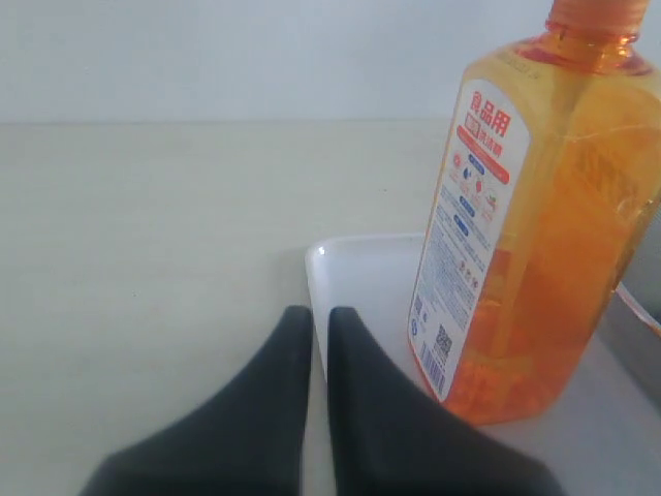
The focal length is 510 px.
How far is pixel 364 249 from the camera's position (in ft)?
1.50

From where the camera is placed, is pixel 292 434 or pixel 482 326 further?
pixel 482 326

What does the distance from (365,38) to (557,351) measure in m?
0.49

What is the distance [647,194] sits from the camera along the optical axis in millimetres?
215

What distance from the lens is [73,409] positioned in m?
0.32

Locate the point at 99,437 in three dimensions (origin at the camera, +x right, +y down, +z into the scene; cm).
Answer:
(-13.3, 12.3, 29.9)

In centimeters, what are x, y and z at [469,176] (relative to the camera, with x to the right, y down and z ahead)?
(7.0, -2.4, 25.3)

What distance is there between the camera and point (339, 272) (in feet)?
1.41

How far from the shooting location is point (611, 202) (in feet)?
0.71

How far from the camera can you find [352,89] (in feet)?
2.27

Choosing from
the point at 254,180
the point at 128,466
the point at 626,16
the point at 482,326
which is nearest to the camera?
the point at 128,466

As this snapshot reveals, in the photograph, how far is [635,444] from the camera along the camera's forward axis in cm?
30.1

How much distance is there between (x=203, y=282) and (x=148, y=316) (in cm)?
5.2

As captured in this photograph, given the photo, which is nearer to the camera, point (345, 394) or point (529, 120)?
point (345, 394)

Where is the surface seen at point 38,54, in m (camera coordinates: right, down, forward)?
(-0.356, -0.210, 0.631)

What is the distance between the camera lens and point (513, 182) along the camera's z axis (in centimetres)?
22.3

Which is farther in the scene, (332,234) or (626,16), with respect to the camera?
(332,234)

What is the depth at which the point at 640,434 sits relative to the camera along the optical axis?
1.009ft

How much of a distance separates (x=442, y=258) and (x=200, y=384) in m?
0.17

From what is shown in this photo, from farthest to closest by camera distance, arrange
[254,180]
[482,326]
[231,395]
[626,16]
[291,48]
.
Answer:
[291,48]
[254,180]
[482,326]
[626,16]
[231,395]

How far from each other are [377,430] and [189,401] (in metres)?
0.28

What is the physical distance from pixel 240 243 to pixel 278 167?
15.3 cm

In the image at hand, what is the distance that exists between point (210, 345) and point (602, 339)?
0.28m
